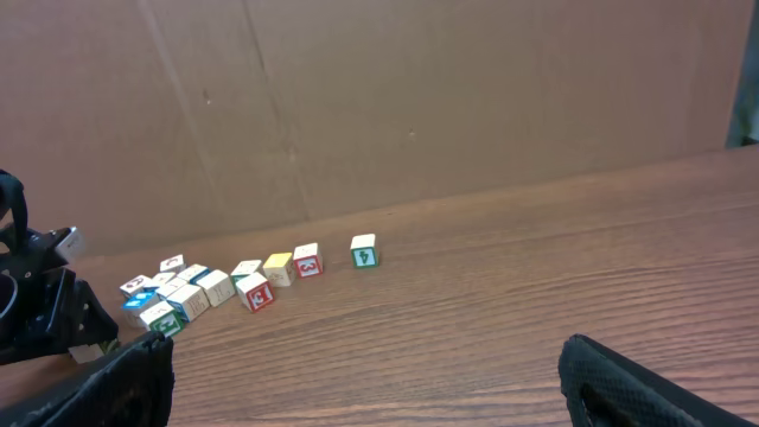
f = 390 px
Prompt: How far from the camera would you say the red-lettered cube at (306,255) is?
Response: Roughly 48.0 cm from the viewpoint.

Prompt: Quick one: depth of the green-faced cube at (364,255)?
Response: About 47.7 cm.

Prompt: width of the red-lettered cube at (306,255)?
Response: 3.6 cm or so.

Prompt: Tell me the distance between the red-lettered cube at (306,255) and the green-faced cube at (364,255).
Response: approx 7.3 cm

